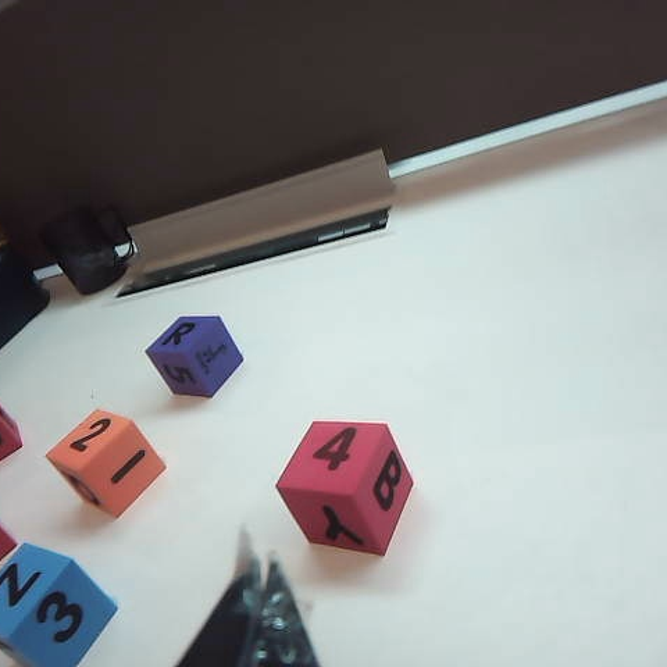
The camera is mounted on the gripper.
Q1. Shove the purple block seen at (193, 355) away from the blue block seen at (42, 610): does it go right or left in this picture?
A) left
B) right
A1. B

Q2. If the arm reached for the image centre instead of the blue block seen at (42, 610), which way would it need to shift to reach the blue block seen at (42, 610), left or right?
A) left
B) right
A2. A

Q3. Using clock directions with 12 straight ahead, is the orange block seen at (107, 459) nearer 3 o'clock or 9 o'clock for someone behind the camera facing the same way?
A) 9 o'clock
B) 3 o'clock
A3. A

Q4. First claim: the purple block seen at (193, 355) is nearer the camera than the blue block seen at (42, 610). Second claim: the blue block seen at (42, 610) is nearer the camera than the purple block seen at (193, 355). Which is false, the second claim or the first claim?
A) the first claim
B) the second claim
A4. A

